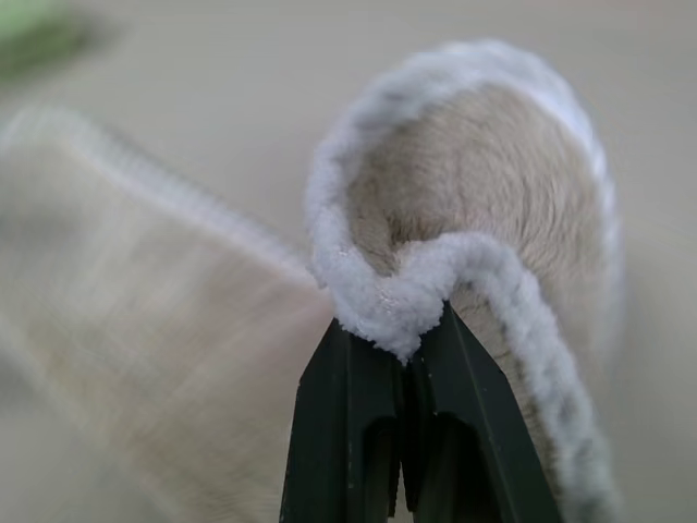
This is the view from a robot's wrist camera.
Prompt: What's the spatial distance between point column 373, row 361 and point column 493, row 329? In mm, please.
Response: Best guess: 35 millimeters.

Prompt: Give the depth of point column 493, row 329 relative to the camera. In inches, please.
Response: Close to 3.5 inches.

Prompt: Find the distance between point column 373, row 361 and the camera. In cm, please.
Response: About 6.6 centimeters.

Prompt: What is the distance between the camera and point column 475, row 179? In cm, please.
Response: That's 10.5 centimeters.

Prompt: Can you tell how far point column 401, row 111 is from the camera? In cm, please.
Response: About 9.2 centimeters from the camera.

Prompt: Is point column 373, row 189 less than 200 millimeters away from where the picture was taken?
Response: yep

